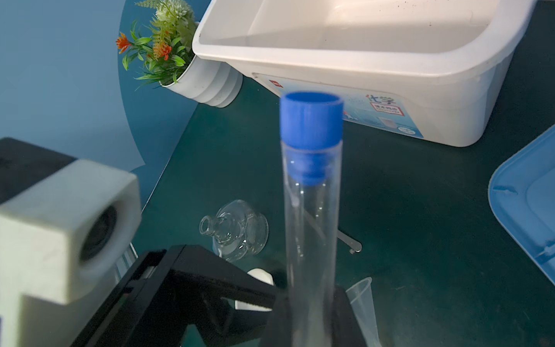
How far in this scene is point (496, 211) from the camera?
21.3cm

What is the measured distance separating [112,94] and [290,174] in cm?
64.2

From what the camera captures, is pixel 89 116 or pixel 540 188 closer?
pixel 540 188

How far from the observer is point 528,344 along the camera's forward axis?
0.624 ft

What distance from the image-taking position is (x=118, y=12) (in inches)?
21.24

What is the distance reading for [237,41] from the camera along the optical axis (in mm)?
345

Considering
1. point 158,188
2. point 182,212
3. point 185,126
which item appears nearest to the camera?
point 182,212

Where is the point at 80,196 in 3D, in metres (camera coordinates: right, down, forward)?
(-0.054, 0.006, 0.080)

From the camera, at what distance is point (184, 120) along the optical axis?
26.46 inches

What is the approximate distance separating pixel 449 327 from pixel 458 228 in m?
0.082

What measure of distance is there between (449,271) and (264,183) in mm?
268

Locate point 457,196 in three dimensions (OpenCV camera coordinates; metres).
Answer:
(0.180, 0.022, 0.243)

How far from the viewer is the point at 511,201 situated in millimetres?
211

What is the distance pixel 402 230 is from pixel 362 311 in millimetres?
88

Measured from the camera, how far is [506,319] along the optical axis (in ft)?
0.661

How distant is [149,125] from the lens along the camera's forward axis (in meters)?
0.645

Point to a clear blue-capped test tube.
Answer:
(311,203)

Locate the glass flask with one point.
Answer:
(237, 228)

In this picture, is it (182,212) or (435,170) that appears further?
(182,212)
